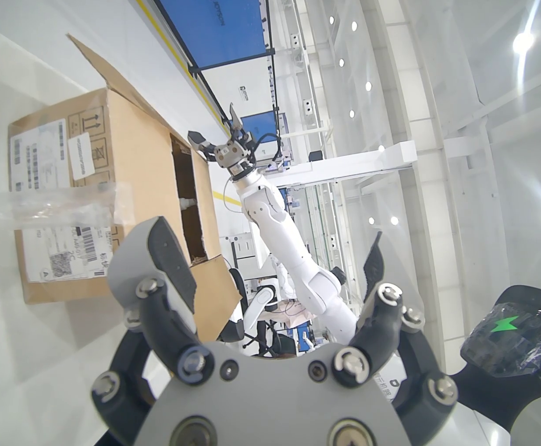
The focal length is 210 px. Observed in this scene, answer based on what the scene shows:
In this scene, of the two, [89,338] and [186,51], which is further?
[186,51]

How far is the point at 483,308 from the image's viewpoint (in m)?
4.027

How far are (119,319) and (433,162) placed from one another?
19.540 ft

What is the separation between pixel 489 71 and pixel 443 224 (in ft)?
9.986

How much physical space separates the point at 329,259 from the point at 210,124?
5644 mm

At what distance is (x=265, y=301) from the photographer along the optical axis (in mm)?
2134

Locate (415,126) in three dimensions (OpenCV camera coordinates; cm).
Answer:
(326.2, -216.9, 451.3)

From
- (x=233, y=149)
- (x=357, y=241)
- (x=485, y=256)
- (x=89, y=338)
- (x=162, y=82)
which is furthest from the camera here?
(x=357, y=241)

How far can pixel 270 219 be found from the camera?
500 mm

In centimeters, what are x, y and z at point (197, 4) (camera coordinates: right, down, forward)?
(-70.8, -211.3, 187.8)

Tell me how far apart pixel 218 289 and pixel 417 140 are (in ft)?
18.664

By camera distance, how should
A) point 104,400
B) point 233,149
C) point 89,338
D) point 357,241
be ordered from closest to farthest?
point 104,400, point 89,338, point 233,149, point 357,241

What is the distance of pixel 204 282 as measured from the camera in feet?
1.269

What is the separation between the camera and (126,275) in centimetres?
8.2

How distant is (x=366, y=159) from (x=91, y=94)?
19.697 feet

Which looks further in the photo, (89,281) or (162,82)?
(162,82)

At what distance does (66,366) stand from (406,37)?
23.269 feet

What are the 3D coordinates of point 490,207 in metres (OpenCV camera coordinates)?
(4.323, -0.313, 3.755)

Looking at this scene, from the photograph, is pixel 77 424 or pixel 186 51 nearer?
pixel 77 424

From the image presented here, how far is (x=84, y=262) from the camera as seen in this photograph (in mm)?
229

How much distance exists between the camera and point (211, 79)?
2.933 meters

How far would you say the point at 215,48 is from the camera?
2427 mm

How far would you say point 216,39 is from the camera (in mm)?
2300
